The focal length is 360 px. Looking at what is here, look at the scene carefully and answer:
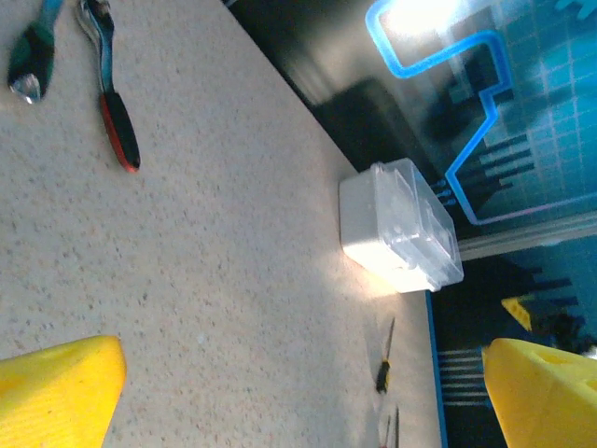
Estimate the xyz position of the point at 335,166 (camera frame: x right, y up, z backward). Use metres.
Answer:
(0.065, 0.101, -0.645)

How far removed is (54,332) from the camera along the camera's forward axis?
0.722ft

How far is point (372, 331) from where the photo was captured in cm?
58.8

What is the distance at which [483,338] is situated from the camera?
0.829 meters

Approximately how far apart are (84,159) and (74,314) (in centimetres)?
11.2

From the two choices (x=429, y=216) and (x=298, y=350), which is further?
(x=429, y=216)

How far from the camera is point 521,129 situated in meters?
0.640

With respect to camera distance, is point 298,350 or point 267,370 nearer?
point 267,370

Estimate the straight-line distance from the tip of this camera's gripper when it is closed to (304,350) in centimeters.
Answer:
35.0

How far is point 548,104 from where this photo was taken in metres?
0.594

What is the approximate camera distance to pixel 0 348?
7.77 inches

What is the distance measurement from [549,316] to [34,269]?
1.782ft

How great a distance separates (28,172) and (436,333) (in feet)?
2.937

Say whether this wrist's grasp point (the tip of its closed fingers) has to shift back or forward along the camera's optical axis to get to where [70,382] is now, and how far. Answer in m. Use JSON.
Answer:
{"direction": "back", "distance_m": 0.019}

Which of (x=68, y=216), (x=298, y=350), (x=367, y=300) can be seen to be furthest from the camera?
(x=367, y=300)

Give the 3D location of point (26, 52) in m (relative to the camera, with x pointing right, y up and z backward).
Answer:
(-0.178, 0.111, -0.235)

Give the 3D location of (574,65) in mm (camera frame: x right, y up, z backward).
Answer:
(413, 236, -539)

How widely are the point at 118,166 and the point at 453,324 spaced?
844mm

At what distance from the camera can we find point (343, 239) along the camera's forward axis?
0.583m

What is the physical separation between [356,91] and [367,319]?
0.375 m

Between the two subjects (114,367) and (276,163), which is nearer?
(114,367)

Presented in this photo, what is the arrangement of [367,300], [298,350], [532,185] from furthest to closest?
[532,185] → [367,300] → [298,350]

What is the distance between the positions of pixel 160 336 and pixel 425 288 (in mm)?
535

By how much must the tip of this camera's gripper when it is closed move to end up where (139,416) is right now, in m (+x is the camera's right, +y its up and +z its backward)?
(-0.111, -0.099, -0.155)

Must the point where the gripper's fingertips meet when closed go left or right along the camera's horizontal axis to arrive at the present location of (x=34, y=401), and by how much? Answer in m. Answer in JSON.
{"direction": "left", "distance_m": 0.049}

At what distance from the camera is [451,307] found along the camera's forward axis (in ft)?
2.976

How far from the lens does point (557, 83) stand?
22.17 inches
